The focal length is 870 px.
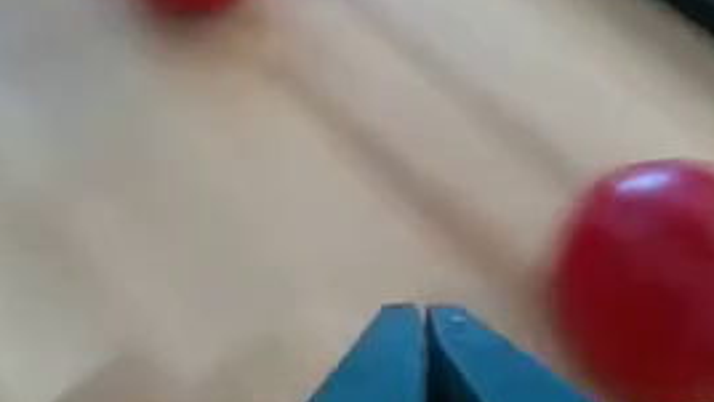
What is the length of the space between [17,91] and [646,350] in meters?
0.234

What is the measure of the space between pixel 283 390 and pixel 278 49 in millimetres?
136

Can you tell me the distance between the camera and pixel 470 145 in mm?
306

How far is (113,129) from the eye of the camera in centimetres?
30.7

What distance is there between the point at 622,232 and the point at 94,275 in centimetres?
16.1

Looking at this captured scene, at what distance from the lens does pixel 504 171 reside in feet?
0.982

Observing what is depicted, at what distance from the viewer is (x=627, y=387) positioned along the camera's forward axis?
236mm

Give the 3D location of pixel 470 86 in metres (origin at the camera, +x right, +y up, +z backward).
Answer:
(0.042, 0.042, -0.320)

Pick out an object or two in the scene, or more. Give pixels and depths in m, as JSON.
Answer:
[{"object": "tomato", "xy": [675, 283], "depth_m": 0.218}]

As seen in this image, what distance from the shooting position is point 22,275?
0.901 feet

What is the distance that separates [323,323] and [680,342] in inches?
4.09

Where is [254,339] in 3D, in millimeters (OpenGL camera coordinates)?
(-31, -42, -264)

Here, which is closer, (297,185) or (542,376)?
(542,376)

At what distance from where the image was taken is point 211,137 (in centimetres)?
30.6

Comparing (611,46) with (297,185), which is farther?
(611,46)

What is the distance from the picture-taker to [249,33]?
33.4cm

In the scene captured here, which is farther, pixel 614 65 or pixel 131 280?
pixel 614 65

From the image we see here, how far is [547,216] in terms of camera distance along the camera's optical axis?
0.951 feet
